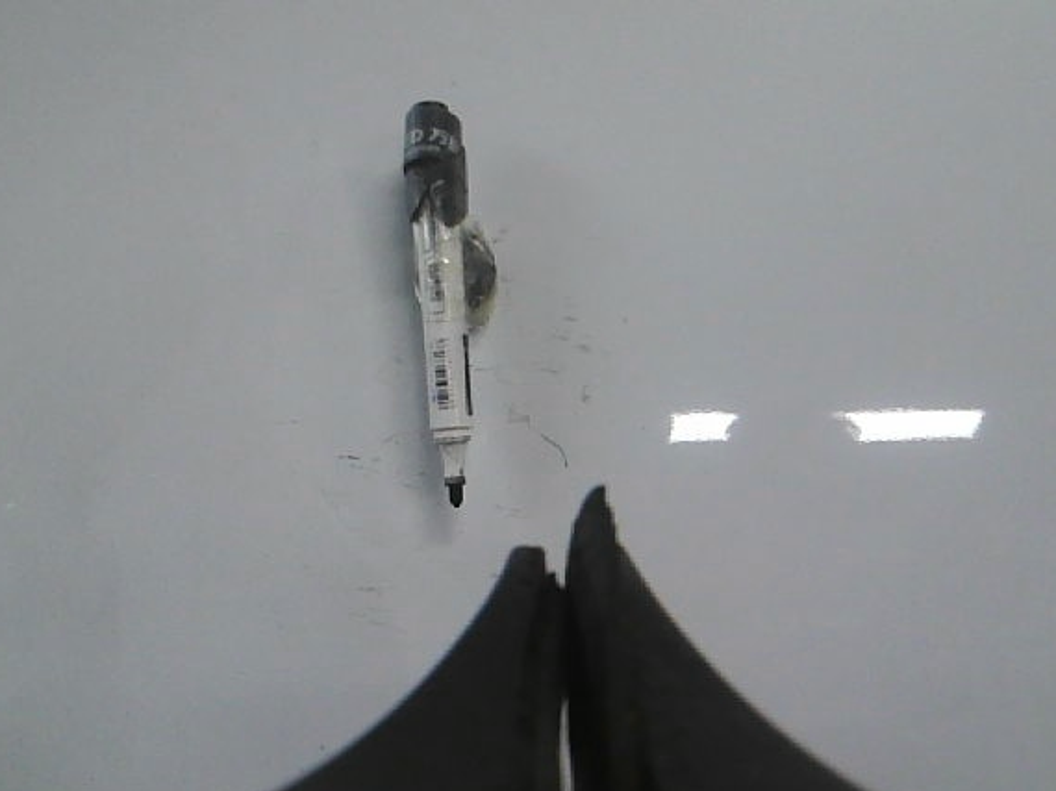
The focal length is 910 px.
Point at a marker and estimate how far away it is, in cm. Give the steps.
Pixel: (436, 167)
Endpoints: (433, 102), (442, 461)
Size in the image = sqrt((442 - 433)**2 + (461 - 102)**2) = 359 px
Actual size ~ 12.2 cm
Distance from the camera = focal length * actual size / size in the image = 910 * 12.2 / 359 = 30.9 cm
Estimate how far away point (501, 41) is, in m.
0.34
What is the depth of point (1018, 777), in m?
0.31
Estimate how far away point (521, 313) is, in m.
0.33
